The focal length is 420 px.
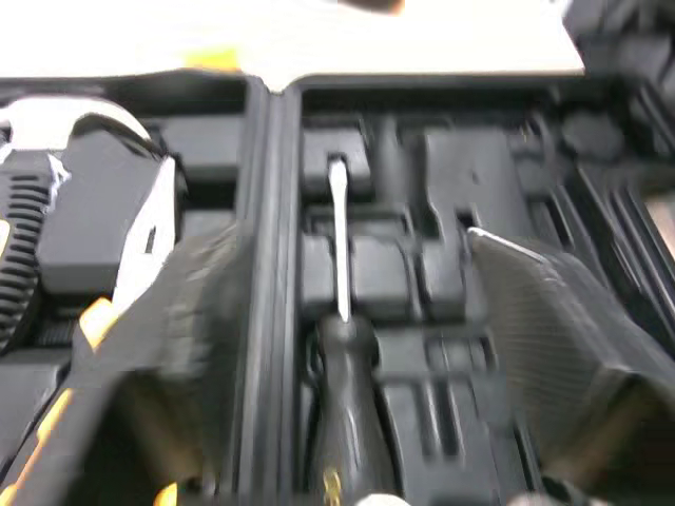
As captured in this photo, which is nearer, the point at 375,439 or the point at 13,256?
the point at 375,439

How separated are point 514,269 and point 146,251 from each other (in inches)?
5.19

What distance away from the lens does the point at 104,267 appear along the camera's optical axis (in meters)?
0.153

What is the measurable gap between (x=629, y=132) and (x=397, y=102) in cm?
11.9

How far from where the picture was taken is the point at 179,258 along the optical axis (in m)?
0.072

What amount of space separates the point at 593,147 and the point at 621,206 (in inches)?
1.71

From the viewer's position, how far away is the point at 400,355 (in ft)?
0.484

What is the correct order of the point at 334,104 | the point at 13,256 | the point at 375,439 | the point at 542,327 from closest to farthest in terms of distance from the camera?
the point at 542,327 → the point at 375,439 → the point at 13,256 → the point at 334,104

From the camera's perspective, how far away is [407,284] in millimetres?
164

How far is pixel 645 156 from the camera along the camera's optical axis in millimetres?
198

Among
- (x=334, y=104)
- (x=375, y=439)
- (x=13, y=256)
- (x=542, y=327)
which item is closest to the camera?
(x=542, y=327)

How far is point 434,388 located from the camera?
143 millimetres

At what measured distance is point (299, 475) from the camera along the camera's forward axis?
12.1cm

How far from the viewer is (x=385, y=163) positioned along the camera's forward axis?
20.1 centimetres

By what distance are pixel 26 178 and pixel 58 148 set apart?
0.022 m

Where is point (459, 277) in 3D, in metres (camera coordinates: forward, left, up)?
(0.164, -0.048, -0.011)

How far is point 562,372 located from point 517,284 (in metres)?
0.018

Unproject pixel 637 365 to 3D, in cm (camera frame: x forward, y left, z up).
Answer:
(5.5, -4.1, -1.6)

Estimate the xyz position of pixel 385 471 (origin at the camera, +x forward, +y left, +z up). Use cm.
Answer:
(11.6, -1.4, -6.3)

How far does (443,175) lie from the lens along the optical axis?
0.188m

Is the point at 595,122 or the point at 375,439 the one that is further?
the point at 595,122

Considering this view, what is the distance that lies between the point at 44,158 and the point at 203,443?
0.183 m
